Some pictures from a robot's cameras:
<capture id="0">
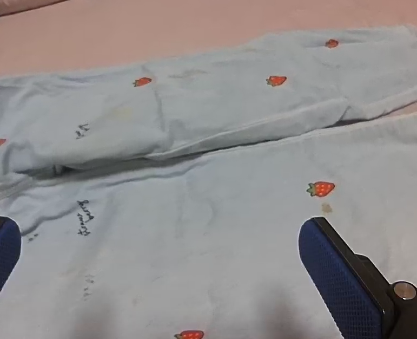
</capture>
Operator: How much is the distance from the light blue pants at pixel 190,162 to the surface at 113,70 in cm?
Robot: 17.1 cm
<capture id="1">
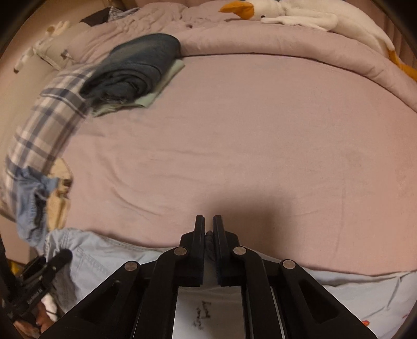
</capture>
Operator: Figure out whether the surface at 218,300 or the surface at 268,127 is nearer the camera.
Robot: The surface at 218,300
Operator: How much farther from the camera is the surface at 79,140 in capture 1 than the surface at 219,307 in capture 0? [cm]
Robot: 13.8 cm
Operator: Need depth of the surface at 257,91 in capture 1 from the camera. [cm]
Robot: 23.8 cm
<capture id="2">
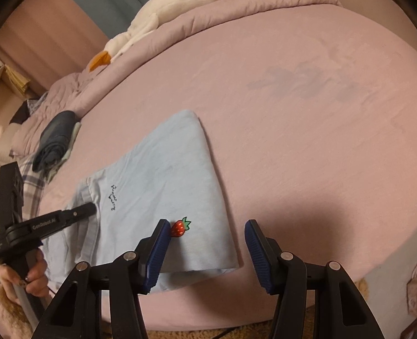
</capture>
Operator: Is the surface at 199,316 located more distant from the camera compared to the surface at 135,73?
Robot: No
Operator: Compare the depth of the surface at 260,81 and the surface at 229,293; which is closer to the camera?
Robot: The surface at 229,293
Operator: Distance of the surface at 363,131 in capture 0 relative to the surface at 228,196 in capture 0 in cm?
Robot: 14.4 cm
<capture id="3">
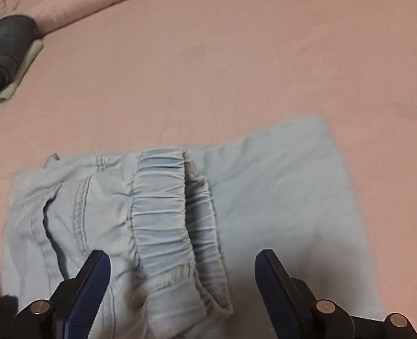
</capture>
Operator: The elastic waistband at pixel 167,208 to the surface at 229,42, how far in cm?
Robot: 23.9 cm
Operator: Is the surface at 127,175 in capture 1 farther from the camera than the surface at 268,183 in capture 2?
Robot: Yes
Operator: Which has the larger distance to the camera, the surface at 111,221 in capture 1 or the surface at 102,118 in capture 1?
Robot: The surface at 102,118 in capture 1
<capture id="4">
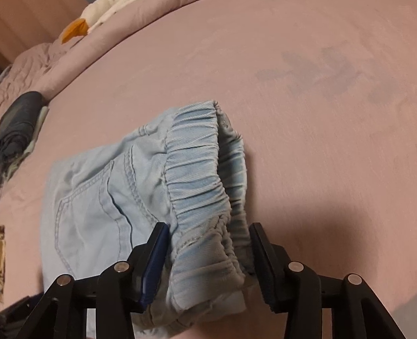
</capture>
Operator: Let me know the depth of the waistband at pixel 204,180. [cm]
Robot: 10.7 cm
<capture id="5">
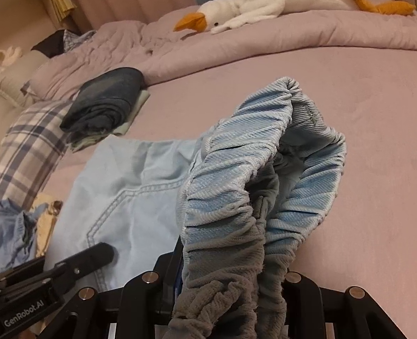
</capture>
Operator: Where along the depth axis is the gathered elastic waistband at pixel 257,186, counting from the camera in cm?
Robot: 9.1 cm
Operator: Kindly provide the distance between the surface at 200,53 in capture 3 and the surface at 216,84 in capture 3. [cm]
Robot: 6.5 cm
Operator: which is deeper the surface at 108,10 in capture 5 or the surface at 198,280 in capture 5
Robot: The surface at 108,10 in capture 5
